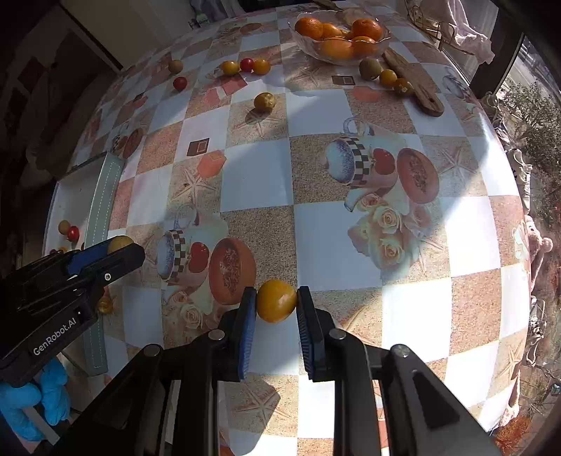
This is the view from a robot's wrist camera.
Question: How far back from the lens is the wooden board seen at (413, 84)? Tell me briefly.
Answer: It's roughly 15.4 centimetres from the lens.

Question: depth of the yellow-orange tomato seen at (276, 300)
Tell me briefly.
Answer: 11.0 centimetres or so.

Question: Quick one: depth of the point at (351, 114)? Tell me briefly.
Answer: 17.2 centimetres or so.

Question: Which one is deeper in the image, the point at (191, 64) or the point at (338, 349)? Tell me briefly.
Answer: The point at (191, 64) is further away.

